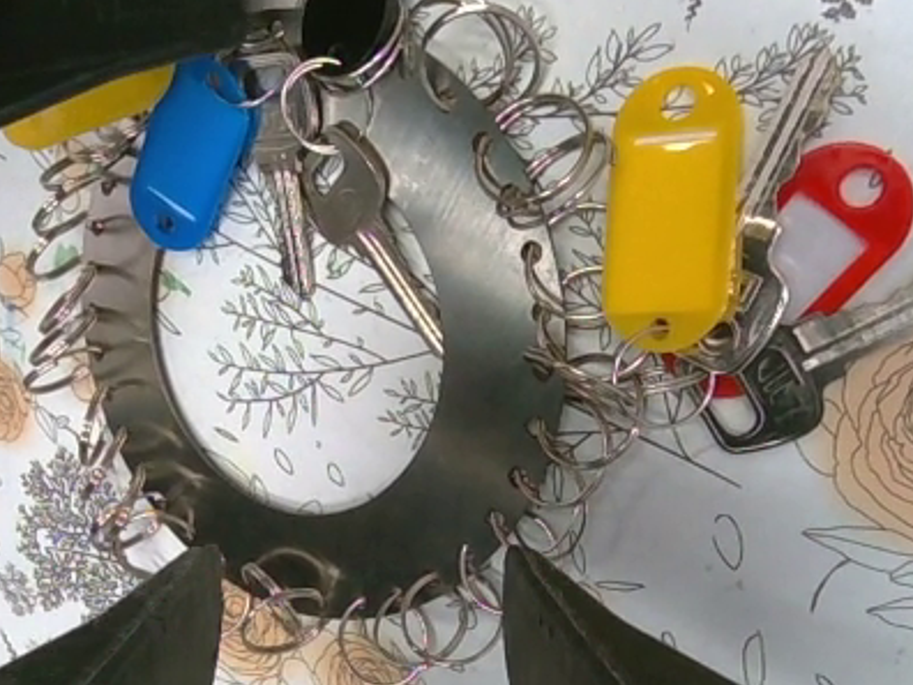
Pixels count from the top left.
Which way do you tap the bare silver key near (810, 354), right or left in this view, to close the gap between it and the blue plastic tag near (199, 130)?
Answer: left
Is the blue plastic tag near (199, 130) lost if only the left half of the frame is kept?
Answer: no
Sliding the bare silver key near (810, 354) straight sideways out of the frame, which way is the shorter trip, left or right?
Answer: right
